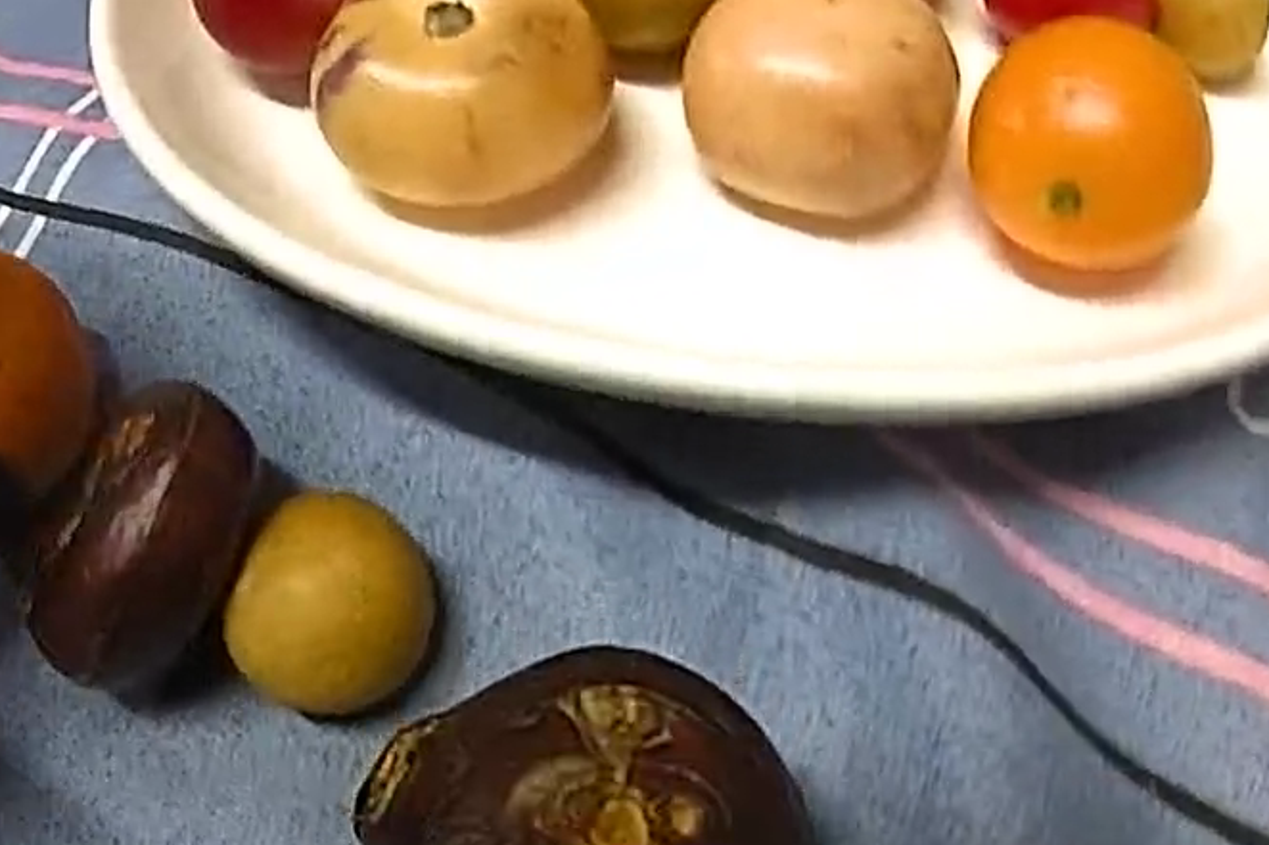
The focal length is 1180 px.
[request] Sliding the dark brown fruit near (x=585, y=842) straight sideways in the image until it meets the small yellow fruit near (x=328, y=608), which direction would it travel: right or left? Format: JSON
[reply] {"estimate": "left"}
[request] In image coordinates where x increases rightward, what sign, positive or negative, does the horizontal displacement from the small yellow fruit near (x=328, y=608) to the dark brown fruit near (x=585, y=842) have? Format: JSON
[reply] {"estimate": "positive"}
